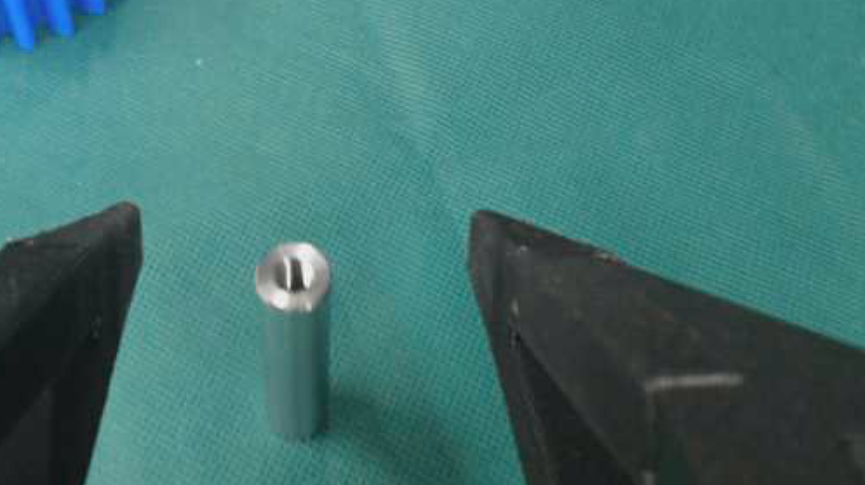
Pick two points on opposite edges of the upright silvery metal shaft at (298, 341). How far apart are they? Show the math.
Actual span ≈ 1.1 cm
Endpoints: (263, 341), (329, 341)
Span in pixels = 329 − 263 = 66 px
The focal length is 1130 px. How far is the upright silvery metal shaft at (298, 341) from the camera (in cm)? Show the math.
Depth = focal length × actual span / span in pixels = 1130 × 1.1 / 66 = 18.8 cm
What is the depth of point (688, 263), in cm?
22.8
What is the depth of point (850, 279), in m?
0.226
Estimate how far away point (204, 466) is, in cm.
20.4
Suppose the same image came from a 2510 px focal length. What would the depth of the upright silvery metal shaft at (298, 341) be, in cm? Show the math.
Depth = focal length × actual span / span in pixels = 2510 × 1.1 / 66 = 41.8 cm
